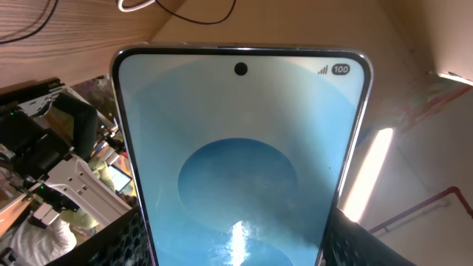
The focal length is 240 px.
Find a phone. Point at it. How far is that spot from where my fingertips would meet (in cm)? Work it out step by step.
Where the fingertips would meet: pixel (234, 218), depth ≈ 9.5 cm
Phone: pixel (240, 115), depth ≈ 7.1 cm
Forward = object depth − fingertip depth = 7.1 − 9.5 = -2.4 cm
Right of the fingertips ≈ 0.2 cm
Down from the fingertips ≈ -3.9 cm
Straight-line distance = √(forward² + right² + down²) = √((-2.4)² + 0.2² + (-3.9)²) = 4.6 cm
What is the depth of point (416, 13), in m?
0.651
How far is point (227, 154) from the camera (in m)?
0.078
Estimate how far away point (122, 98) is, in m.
0.068
